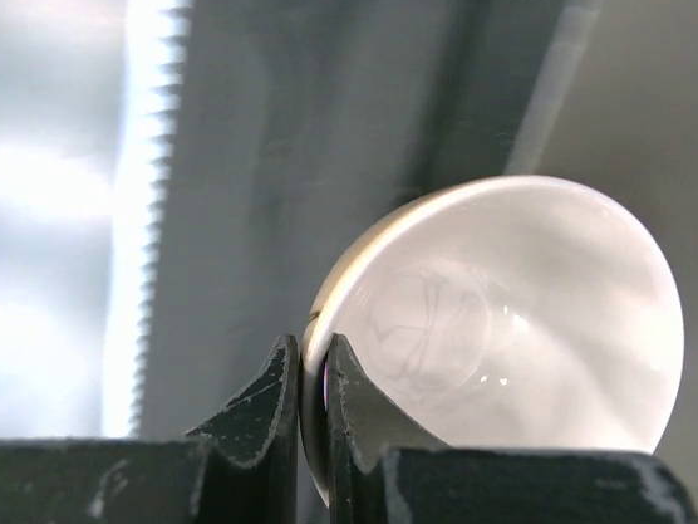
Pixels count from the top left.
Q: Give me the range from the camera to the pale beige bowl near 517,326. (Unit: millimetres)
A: 182 mm
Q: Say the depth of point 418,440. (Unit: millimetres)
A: 74 mm
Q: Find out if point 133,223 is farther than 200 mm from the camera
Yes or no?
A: yes
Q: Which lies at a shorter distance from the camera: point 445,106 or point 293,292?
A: point 445,106
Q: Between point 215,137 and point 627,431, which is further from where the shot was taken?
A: point 215,137
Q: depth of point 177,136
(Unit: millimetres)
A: 223 mm
